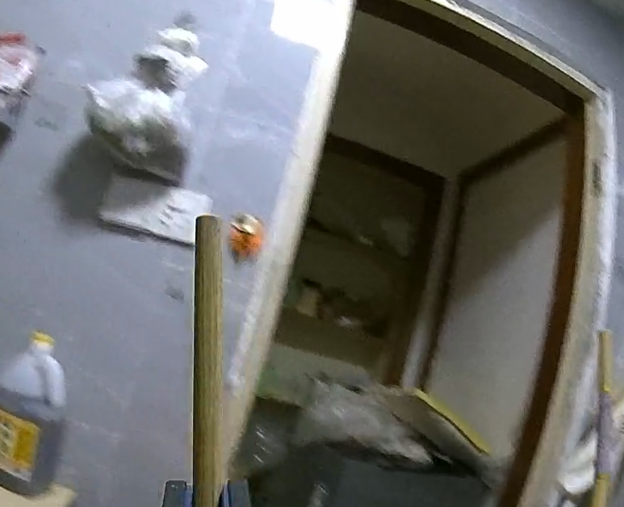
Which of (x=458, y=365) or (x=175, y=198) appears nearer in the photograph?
(x=175, y=198)

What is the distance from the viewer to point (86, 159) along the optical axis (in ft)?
2.612

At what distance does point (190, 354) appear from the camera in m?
0.787

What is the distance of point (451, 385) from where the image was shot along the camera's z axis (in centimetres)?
180.3

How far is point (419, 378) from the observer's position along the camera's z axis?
2084 millimetres

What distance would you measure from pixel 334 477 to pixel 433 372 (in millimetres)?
903

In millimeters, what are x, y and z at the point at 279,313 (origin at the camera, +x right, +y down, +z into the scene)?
(-141, 262, 2155)

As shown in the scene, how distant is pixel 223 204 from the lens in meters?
0.842

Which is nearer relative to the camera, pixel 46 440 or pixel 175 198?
pixel 46 440

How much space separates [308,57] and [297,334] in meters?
1.441

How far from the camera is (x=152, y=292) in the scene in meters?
0.787

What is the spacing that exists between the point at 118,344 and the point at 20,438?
0.741ft

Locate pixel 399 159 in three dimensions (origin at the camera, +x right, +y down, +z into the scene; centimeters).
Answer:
(43.3, -46.6, 237.9)

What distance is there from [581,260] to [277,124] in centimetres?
76.2

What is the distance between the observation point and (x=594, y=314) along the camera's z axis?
100.9 centimetres

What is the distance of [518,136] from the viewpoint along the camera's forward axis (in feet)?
6.091

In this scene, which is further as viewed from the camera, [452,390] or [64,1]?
[452,390]
